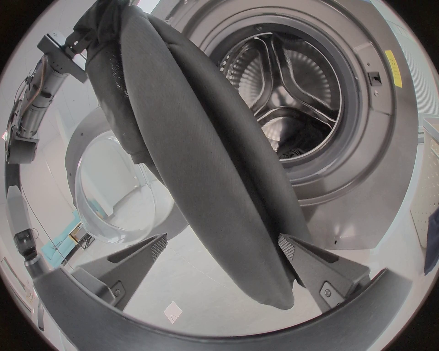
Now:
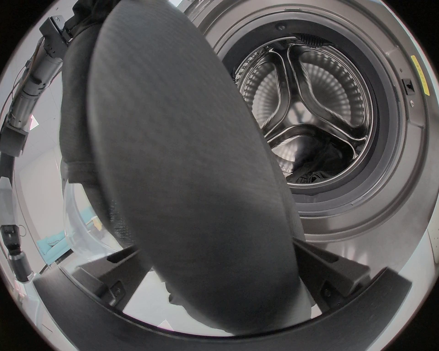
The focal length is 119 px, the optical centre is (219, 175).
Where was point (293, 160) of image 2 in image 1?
[278, 139]
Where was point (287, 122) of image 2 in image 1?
[271, 104]
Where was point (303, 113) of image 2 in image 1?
[285, 96]
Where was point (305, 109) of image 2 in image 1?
[287, 93]
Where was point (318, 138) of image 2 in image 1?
[300, 120]
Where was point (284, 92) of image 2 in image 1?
[267, 77]
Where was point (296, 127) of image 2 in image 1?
[280, 109]
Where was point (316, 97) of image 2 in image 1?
[297, 82]
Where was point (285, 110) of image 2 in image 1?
[269, 94]
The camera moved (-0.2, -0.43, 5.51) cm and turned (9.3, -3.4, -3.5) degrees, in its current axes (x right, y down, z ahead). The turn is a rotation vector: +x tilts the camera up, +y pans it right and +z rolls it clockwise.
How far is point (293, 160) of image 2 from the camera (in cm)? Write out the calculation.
In image 1: (278, 139)
Lens distortion: too large to triangulate
Depth by eye ≈ 42.3 cm
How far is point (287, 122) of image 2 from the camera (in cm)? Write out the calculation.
In image 1: (271, 104)
Lens distortion: too large to triangulate
Depth by eye ≈ 35.9 cm
